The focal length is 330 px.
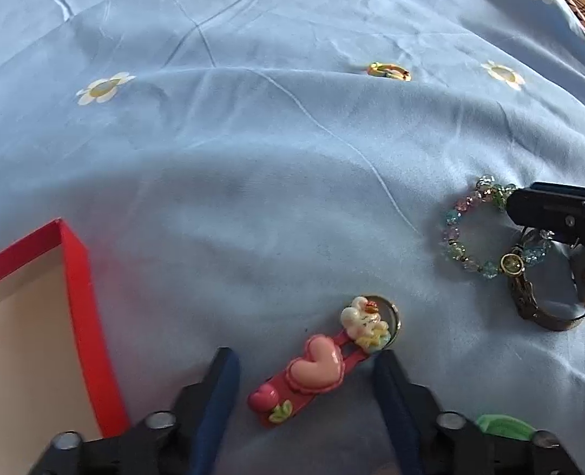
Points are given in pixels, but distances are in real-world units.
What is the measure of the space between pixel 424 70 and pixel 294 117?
0.417ft

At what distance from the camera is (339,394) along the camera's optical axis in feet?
0.367

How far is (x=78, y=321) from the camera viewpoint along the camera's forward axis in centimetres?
10.2

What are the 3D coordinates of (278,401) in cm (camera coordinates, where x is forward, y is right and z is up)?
(10.2, -0.5, -5.4)

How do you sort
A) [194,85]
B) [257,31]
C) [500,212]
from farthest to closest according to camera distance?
[257,31]
[194,85]
[500,212]

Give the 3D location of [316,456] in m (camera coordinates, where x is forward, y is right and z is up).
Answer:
(0.100, 0.008, -0.077)

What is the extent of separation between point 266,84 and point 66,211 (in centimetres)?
13.4

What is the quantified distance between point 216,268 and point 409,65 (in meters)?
0.209

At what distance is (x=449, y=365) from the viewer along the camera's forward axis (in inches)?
4.54

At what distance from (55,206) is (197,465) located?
0.153 meters

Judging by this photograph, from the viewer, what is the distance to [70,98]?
203 millimetres

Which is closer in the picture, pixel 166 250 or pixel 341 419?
pixel 341 419

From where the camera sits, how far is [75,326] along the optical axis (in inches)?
3.86

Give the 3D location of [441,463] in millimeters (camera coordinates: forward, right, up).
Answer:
(59, 35, -52)

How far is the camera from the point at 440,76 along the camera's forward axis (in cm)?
21.9

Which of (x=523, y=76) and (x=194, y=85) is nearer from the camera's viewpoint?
(x=194, y=85)

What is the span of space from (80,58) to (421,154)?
0.919ft

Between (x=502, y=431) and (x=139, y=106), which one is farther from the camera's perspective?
(x=139, y=106)

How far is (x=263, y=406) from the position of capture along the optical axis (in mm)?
99

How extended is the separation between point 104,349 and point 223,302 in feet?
0.182

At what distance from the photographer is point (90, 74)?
0.215 m

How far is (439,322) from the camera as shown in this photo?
0.125m

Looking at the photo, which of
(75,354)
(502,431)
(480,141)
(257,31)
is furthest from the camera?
(257,31)
